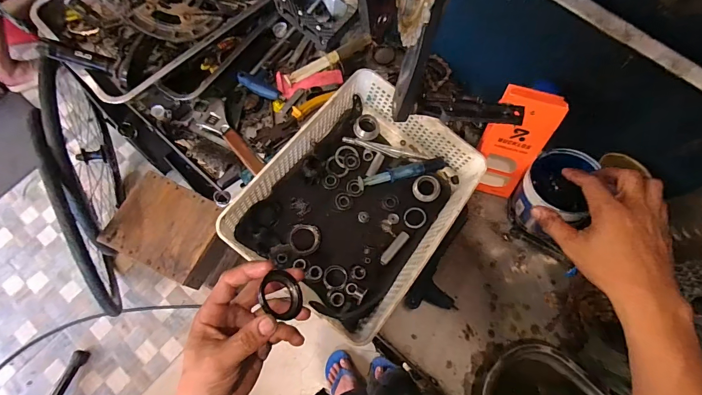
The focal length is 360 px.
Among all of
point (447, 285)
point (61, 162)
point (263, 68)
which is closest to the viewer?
point (447, 285)

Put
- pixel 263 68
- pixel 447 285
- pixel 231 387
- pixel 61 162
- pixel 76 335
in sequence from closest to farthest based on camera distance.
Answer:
1. pixel 231 387
2. pixel 447 285
3. pixel 263 68
4. pixel 61 162
5. pixel 76 335

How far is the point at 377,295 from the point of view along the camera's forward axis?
50.9 cm

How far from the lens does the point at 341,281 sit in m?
0.52

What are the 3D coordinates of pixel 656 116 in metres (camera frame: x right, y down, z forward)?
(0.401, -0.106, 0.466)

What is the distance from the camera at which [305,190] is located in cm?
55.4

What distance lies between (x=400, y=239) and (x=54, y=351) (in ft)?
4.82

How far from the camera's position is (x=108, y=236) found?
3.480 ft

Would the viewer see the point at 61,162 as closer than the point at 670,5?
No

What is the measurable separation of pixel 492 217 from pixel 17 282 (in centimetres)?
177.2

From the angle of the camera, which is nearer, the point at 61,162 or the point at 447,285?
the point at 447,285

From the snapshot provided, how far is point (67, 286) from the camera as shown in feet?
4.62

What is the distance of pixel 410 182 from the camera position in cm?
58.5

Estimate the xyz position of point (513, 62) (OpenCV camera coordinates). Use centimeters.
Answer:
(26.7, -22.1, 58.8)

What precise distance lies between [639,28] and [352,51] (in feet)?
1.45

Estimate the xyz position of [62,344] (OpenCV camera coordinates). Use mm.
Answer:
(-1069, 543, 1326)

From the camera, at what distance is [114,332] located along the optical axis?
1357 millimetres

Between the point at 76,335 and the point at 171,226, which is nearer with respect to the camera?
the point at 171,226

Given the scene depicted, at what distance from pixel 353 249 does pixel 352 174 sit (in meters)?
0.12

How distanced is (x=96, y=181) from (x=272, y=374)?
3.005 ft

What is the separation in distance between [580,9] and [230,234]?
0.50 m

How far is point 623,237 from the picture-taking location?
343 millimetres

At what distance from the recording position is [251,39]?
2.202 feet
